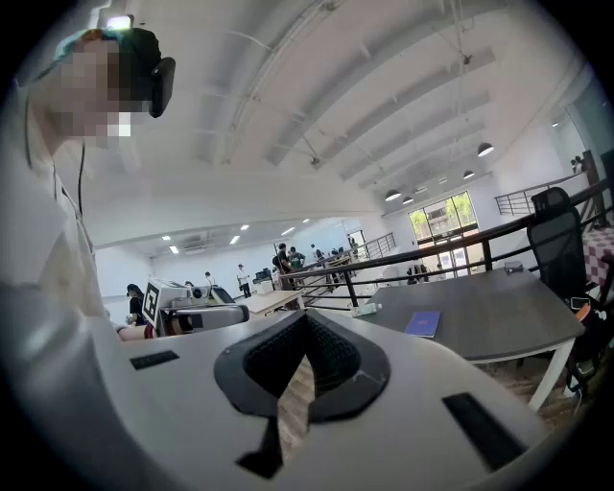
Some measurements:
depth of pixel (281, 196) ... 3.38 m
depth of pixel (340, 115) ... 2.45 m
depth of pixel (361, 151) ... 3.79 m
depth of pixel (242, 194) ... 2.73 m
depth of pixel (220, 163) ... 2.38 m
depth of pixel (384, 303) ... 1.00 m
